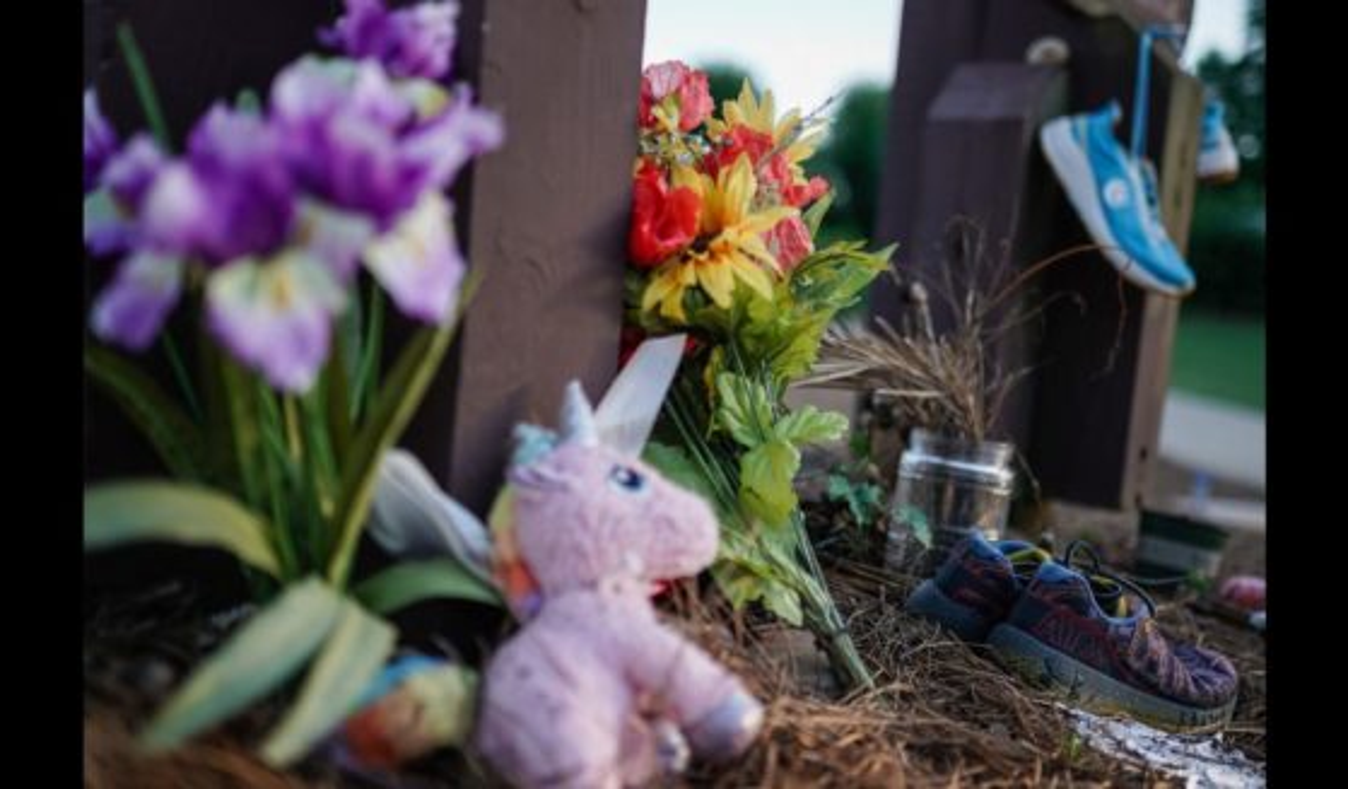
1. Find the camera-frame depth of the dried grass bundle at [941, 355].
1.9 meters
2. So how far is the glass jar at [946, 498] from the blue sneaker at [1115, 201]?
0.6 meters
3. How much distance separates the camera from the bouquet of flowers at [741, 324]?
1.5 meters
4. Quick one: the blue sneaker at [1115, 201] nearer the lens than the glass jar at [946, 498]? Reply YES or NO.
NO
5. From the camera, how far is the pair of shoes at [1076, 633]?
1.6 meters
